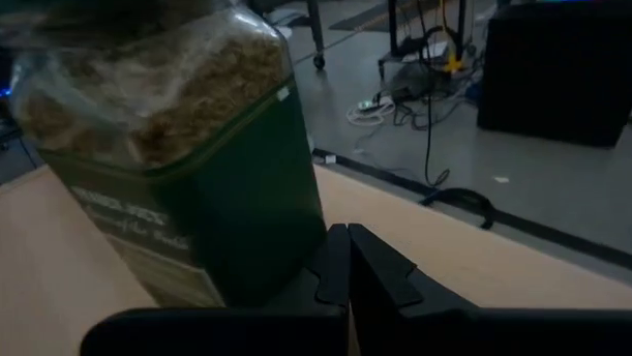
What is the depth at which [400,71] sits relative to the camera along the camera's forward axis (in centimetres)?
253.7

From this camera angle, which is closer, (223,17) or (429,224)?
(223,17)

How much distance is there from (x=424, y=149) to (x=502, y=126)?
0.414m

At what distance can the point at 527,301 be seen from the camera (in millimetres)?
94

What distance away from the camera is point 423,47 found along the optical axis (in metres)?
2.265

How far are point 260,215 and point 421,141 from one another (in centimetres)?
183.6

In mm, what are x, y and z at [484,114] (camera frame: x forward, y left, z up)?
(1752, -878, 331)

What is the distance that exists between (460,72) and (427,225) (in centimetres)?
222.7

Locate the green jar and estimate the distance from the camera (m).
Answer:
(188, 179), 0.068 m

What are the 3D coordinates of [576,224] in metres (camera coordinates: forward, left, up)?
(1.223, -0.954, -0.169)

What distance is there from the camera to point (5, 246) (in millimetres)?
155

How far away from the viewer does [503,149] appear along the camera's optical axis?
1.642m

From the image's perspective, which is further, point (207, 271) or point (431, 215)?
point (431, 215)

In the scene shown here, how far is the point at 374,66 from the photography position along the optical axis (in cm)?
281.5

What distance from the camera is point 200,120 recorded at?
0.067m

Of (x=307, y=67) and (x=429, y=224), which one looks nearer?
(x=429, y=224)

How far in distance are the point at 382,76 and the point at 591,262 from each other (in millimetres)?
1886

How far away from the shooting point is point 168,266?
8.9 cm
